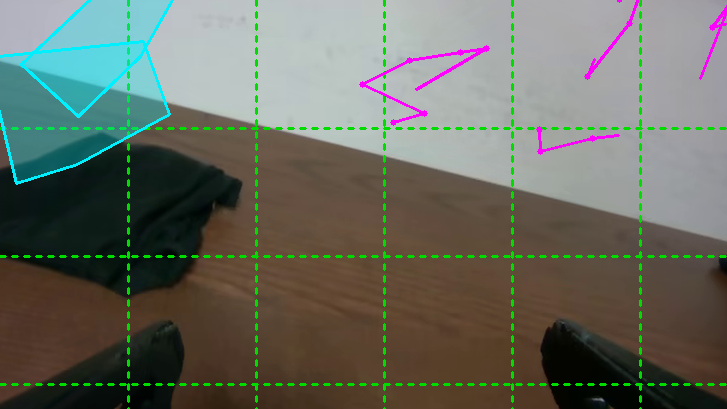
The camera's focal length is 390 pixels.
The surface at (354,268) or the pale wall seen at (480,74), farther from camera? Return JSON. {"value": "pale wall seen at (480,74)"}
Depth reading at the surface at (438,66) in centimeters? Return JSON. {"value_cm": 56}
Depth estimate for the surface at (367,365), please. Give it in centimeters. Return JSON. {"value_cm": 29}
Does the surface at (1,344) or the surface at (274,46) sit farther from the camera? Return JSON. {"value": "surface at (274,46)"}
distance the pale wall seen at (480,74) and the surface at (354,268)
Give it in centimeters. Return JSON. {"value_cm": 37}
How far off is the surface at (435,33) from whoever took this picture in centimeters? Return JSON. {"value_cm": 54}
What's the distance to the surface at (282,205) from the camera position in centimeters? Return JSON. {"value_cm": 43}
